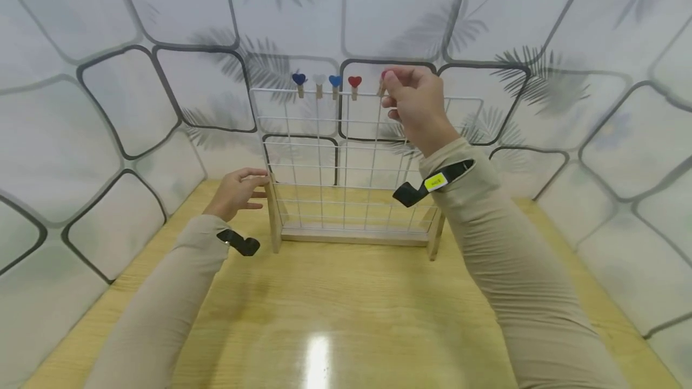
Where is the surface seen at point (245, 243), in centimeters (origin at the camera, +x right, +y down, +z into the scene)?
(-16.0, 8.9, 41.6)

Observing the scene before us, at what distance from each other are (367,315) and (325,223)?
0.226 m

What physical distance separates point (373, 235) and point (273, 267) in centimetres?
23.3

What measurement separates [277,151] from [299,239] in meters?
0.266

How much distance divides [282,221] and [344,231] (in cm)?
14.6

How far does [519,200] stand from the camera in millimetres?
774

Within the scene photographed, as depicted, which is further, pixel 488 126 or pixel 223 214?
pixel 488 126

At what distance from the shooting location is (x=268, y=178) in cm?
49.1

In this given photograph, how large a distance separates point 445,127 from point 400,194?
0.336 feet

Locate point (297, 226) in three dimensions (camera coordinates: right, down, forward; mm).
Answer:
(-109, 84, 602)

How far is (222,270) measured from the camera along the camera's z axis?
539mm

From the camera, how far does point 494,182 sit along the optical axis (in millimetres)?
275

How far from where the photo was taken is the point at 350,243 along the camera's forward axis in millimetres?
605

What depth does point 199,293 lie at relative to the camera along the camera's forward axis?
0.331 meters

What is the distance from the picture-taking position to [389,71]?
33.6 cm

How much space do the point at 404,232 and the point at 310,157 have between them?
32.5 cm

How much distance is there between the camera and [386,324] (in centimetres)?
45.6

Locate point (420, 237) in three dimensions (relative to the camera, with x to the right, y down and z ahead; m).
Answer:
(0.175, 0.112, 0.600)

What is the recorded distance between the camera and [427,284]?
1.735 ft
